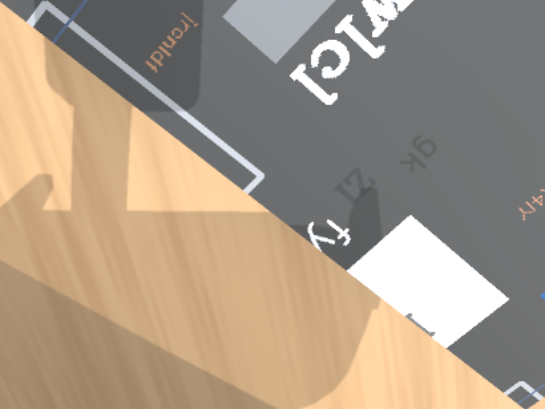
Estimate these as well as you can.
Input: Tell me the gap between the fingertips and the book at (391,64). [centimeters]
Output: About 10.7 centimeters
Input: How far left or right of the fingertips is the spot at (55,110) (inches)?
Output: 2.2 inches left
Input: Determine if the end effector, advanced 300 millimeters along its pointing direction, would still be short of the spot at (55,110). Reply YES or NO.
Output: NO
